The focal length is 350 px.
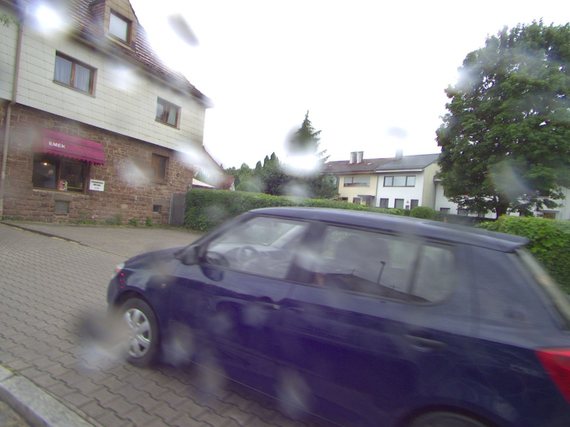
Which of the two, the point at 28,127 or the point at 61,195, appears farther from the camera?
the point at 61,195

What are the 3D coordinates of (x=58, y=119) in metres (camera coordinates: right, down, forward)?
(-8.34, -3.35, 12.84)

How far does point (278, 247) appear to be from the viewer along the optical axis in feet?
12.6

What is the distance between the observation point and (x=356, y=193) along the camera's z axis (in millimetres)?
46761

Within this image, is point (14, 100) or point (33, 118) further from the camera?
point (33, 118)

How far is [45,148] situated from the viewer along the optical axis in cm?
1176

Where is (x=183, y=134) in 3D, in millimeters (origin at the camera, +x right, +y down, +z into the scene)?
(-5226, -3898, 18009)

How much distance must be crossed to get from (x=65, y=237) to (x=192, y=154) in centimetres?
1055

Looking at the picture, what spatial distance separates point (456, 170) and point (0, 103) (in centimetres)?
2589

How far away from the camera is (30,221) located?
12.1 m

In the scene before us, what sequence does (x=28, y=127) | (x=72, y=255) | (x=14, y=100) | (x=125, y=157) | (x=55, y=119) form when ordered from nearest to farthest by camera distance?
(x=72, y=255)
(x=14, y=100)
(x=28, y=127)
(x=55, y=119)
(x=125, y=157)

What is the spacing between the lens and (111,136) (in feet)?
48.5

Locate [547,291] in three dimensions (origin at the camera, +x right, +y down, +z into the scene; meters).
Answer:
(1.28, 0.37, 1.74)

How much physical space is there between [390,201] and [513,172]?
68.1ft

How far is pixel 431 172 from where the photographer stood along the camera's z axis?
4160 centimetres

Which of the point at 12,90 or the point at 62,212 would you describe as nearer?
the point at 12,90

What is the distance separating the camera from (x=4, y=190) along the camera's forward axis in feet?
37.0

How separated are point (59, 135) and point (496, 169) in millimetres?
24106

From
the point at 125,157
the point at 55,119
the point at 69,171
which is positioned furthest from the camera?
the point at 69,171

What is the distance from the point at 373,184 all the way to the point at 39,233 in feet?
132

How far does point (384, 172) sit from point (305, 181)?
1938 centimetres

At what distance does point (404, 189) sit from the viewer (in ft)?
138

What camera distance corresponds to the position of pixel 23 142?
38.9 ft
